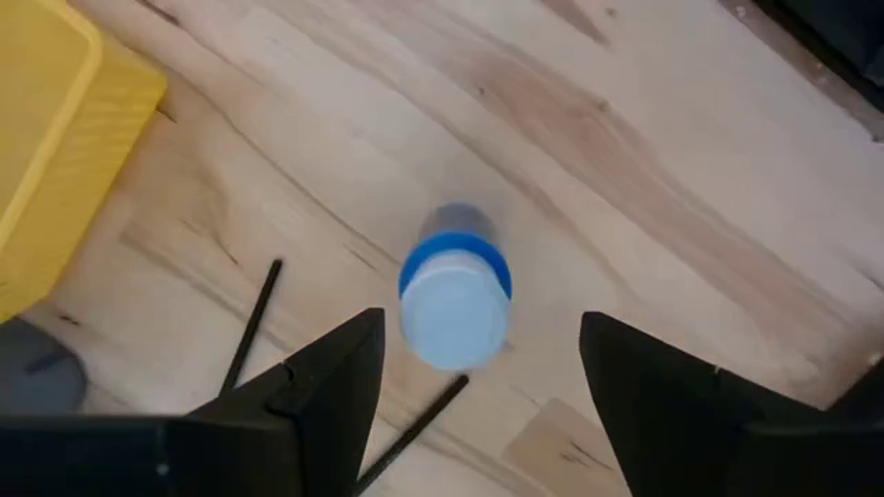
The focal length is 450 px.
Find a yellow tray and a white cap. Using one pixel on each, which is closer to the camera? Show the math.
Yellow tray: pixel (80, 89), depth: about 14.3 cm
White cap: pixel (456, 303), depth: about 11.6 cm
Comparison: 11.6 < 14.3
Answer: white cap
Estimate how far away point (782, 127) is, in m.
0.188
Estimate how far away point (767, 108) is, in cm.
18.7
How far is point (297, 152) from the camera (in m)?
0.203
